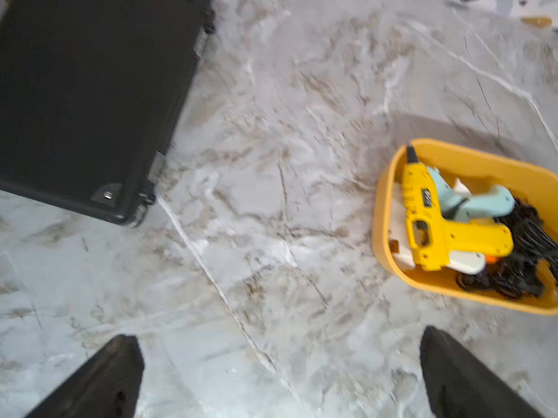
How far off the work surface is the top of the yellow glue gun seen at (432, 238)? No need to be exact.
0.08 meters

